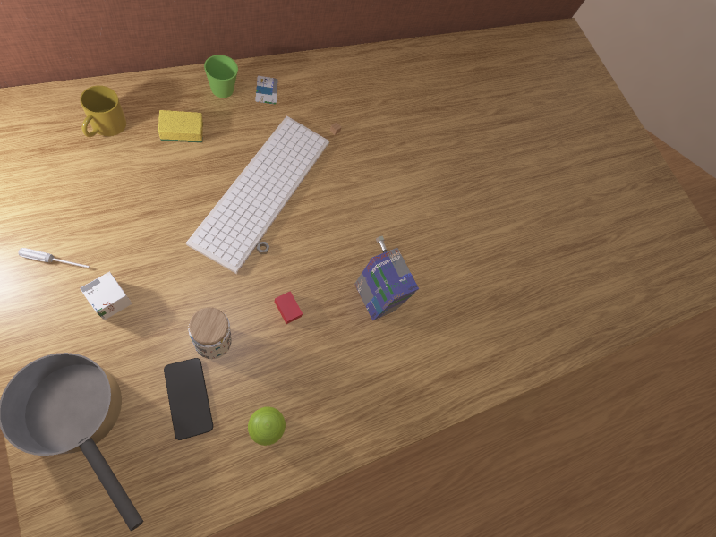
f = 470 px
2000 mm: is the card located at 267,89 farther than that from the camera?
no
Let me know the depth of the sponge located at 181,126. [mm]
1109
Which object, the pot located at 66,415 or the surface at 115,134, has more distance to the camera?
surface at 115,134
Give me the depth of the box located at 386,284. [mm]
940
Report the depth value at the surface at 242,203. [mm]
1096
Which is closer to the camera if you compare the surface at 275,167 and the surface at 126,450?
surface at 126,450
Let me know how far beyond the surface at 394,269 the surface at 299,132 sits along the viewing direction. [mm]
247
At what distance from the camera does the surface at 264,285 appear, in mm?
1055
